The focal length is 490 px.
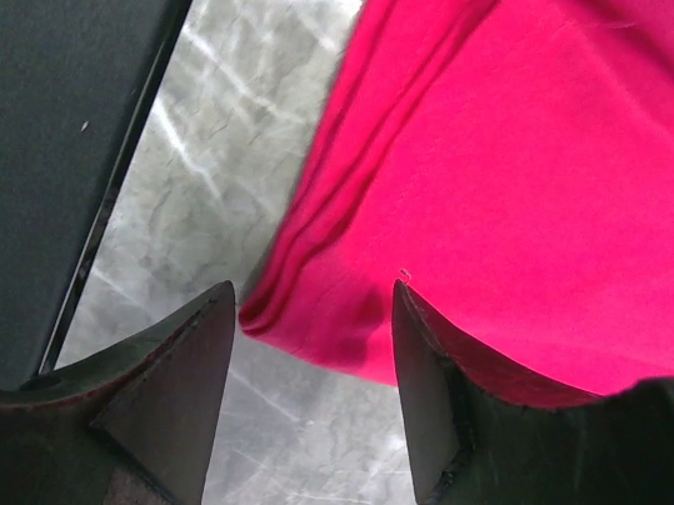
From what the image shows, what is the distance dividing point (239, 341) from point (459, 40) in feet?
0.38

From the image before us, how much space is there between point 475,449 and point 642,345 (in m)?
0.16

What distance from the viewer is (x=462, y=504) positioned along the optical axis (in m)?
0.08

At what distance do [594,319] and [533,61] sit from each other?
0.10m

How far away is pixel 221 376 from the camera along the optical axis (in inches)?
5.20

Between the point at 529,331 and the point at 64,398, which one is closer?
the point at 64,398

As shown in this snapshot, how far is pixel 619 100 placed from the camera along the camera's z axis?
14.8 cm

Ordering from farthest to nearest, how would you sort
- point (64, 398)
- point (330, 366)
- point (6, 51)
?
1. point (330, 366)
2. point (6, 51)
3. point (64, 398)

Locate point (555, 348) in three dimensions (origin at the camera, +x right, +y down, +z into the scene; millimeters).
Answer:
(81, 35, 183)

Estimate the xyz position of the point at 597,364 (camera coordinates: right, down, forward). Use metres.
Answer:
(0.100, 0.043, 0.191)

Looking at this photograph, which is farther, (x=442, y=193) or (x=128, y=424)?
(x=442, y=193)

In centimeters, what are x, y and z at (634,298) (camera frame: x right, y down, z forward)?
(11.0, 1.7, 18.3)

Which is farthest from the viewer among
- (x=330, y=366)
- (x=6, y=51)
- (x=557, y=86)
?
(x=330, y=366)

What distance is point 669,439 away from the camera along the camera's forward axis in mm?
33

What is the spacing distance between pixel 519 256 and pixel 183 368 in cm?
11.7

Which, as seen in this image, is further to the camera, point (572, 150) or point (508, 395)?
point (572, 150)

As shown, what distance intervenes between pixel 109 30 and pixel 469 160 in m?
0.10

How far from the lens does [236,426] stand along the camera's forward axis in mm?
182

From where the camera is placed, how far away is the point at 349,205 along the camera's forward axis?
0.15m

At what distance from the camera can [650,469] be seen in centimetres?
3.5

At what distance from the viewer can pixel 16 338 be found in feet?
0.49

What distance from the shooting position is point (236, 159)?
14.1cm

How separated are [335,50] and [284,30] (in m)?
0.01
